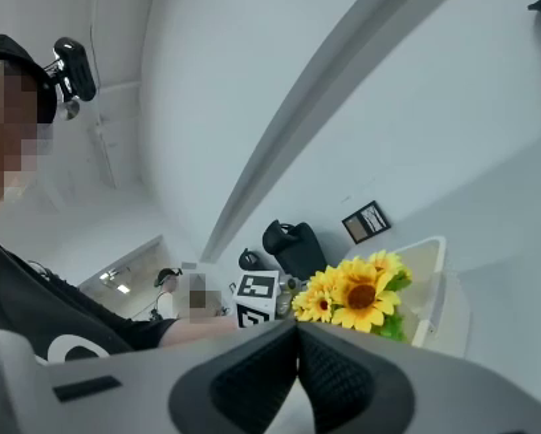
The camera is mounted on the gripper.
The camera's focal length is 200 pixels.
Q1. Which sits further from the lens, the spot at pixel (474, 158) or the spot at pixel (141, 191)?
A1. spot at pixel (141, 191)

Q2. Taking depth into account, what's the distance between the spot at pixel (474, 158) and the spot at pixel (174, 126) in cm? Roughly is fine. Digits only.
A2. 191

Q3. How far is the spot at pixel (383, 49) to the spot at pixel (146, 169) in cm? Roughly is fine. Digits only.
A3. 287

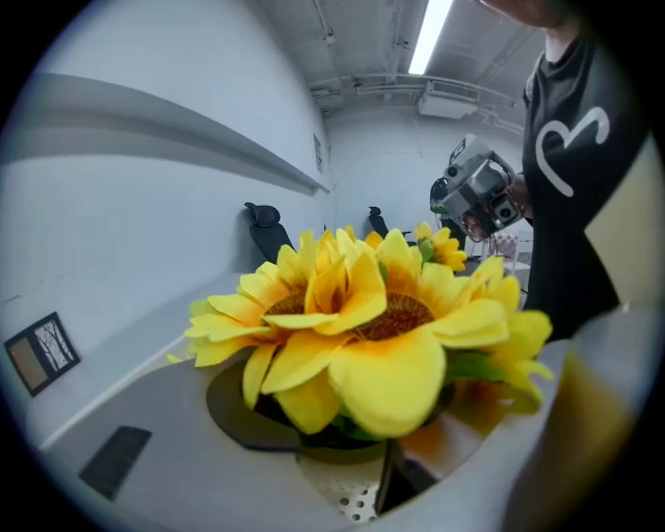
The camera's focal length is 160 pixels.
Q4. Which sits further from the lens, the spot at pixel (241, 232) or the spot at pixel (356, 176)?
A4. spot at pixel (356, 176)

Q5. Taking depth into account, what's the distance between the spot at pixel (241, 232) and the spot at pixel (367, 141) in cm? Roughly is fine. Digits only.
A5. 278

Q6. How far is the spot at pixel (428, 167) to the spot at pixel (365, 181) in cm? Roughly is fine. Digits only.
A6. 118

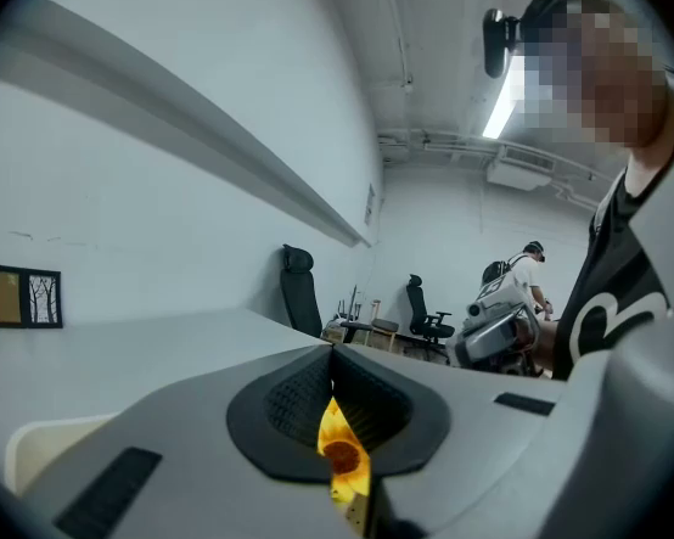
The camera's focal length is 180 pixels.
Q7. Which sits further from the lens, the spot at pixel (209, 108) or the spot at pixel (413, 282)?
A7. spot at pixel (413, 282)

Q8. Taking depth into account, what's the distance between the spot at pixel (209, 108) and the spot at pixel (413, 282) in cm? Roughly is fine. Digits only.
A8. 286

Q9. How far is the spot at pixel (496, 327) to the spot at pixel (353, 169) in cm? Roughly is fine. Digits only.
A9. 176

